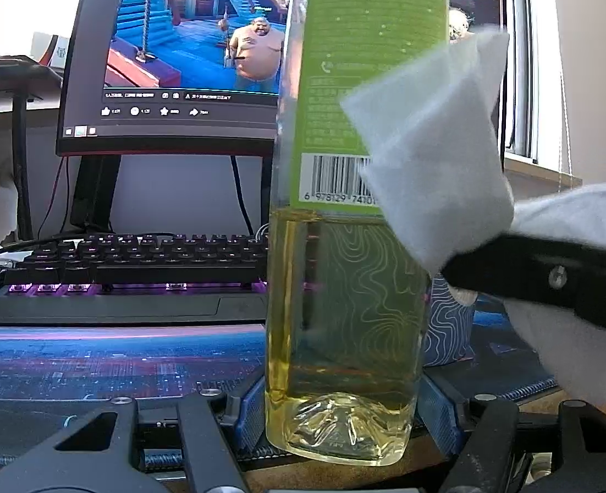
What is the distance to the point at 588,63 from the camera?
2.978 ft

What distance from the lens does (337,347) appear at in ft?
0.365

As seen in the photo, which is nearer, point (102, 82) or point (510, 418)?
point (510, 418)

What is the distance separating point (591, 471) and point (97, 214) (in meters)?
0.591

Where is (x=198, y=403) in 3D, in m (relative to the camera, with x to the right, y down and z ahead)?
(-0.026, 0.037, 0.092)

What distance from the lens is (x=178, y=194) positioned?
1.901 ft

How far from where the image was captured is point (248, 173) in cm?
58.0

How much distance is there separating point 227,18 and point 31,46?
239 mm

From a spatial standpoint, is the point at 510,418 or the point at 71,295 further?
the point at 71,295

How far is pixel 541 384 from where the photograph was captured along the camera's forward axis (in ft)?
0.565

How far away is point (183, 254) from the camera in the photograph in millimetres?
298

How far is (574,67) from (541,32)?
0.439 ft

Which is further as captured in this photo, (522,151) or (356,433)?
(522,151)

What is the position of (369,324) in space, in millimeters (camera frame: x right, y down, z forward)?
(18, 21, 109)

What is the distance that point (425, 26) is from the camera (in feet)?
0.310

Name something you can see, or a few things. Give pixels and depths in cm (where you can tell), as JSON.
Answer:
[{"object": "backlit keyboard", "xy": [131, 271], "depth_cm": 25.8}, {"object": "monitor", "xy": [187, 35], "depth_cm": 42.9}, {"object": "white paper tissue", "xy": [435, 162], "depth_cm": 9.2}, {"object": "clear plastic bottle", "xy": [352, 248]}]

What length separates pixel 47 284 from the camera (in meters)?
0.244

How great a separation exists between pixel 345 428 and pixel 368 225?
5.8 centimetres
